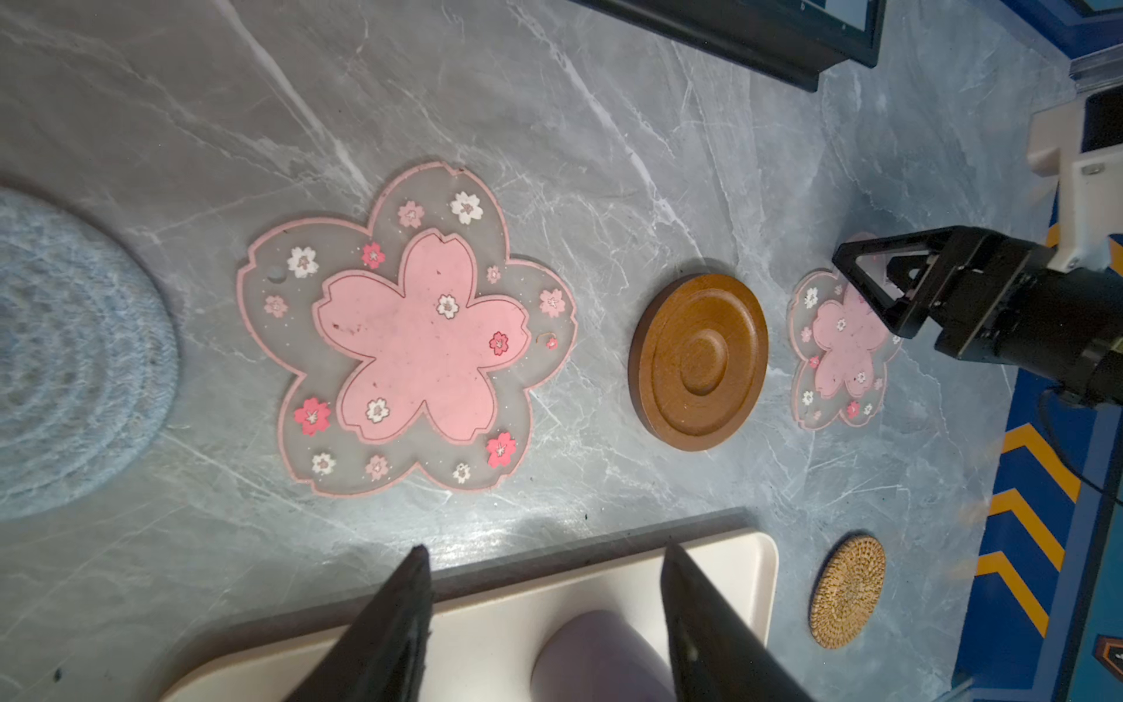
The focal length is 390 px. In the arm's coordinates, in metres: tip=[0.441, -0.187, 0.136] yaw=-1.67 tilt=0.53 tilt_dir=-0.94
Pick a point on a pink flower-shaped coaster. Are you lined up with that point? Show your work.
Pink flower-shaped coaster: at (419, 327)
Going straight down, the gripper lands at: (450, 422)
Error right in the picture ≈ -0.015 m
Error up in the picture ≈ 0.046 m
Picture right, in the arm's axes = (cos(yaw), sin(yaw)) = (cos(-1.67), sin(-1.67)) = (-0.099, -0.995)
Picture up, in the arm's axes = (-sin(yaw), cos(yaw)) = (0.995, -0.099)
Move = error right × picture right + error up × picture up = -0.015 × (-0.099, -0.995) + 0.046 × (0.995, -0.099) = (0.047, 0.010) m
Goal = tip + move = (0.441, -0.187) + (0.047, 0.010) = (0.488, -0.177) m
Distance to move = √(0.047² + 0.010²) = 0.048 m
Lined up (within 0.02 m)? 0.048 ≥ 0.02, so no
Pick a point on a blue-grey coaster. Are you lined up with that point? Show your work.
Blue-grey coaster: at (88, 337)
Going straight down, the gripper lands at: (450, 422)
Error right in the picture ≈ -0.128 m
Error up in the picture ≈ 0.047 m
Picture right, in the arm's axes = (cos(yaw), sin(yaw)) = (cos(-1.67), sin(-1.67)) = (-0.099, -0.995)
Picture up, in the arm's axes = (-sin(yaw), cos(yaw)) = (0.995, -0.099)
Move = error right × picture right + error up × picture up = -0.128 × (-0.099, -0.995) + 0.047 × (0.995, -0.099) = (0.059, 0.123) m
Goal = tip + move = (0.441, -0.187) + (0.059, 0.123) = (0.500, -0.064) m
Distance to move = √(0.059² + 0.123²) = 0.136 m
Lined up (within 0.02 m)? 0.136 ≥ 0.02, so no
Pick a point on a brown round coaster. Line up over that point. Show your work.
Brown round coaster: at (699, 342)
Going straight down, the gripper lands at: (450, 422)
Error right in the picture ≈ 0.160 m
Error up in the picture ≈ 0.031 m
Picture right, in the arm's axes = (cos(yaw), sin(yaw)) = (cos(-1.67), sin(-1.67)) = (-0.099, -0.995)
Picture up, in the arm's axes = (-sin(yaw), cos(yaw)) = (0.995, -0.099)
Move = error right × picture right + error up × picture up = 0.160 × (-0.099, -0.995) + 0.031 × (0.995, -0.099) = (0.015, -0.162) m
Goal = tip + move = (0.441, -0.187) + (0.015, -0.162) = (0.456, -0.349) m
Distance to move = √(0.015² + (-0.162)²) = 0.163 m
Already lined up (within 0.02 m)? 0.163 ≥ 0.02, so no
